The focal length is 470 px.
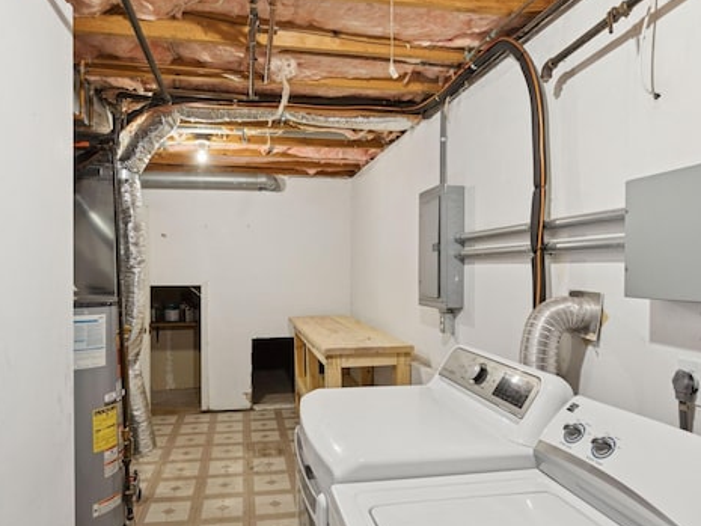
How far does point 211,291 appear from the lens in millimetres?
4535

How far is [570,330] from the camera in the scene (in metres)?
1.51

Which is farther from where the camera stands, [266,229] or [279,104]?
[266,229]

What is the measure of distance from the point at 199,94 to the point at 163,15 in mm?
829

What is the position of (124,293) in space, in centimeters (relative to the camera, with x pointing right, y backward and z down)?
(-128, -260, 17)

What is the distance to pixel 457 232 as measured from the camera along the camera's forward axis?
7.60 feet

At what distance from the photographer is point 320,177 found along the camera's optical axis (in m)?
4.79

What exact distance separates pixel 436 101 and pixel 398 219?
0.98m

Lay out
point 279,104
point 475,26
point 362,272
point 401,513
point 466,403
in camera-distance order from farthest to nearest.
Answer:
1. point 362,272
2. point 279,104
3. point 475,26
4. point 466,403
5. point 401,513

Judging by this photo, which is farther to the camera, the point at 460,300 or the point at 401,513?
the point at 460,300

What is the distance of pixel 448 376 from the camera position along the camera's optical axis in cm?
181

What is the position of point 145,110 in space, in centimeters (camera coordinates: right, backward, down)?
(-116, -265, -86)

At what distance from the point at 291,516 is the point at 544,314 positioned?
6.33 ft

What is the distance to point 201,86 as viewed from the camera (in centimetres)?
258

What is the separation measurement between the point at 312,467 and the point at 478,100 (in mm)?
1727

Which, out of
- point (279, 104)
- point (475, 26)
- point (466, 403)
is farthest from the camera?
point (279, 104)

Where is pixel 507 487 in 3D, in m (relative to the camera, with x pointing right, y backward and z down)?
(0.39, -1.19, 0.57)

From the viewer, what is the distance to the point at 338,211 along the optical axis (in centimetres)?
484

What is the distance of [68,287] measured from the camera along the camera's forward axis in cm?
148

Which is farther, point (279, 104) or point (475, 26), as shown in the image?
point (279, 104)

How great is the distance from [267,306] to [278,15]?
3.18 metres

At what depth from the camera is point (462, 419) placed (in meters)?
1.54

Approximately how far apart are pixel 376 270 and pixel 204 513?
2.15m
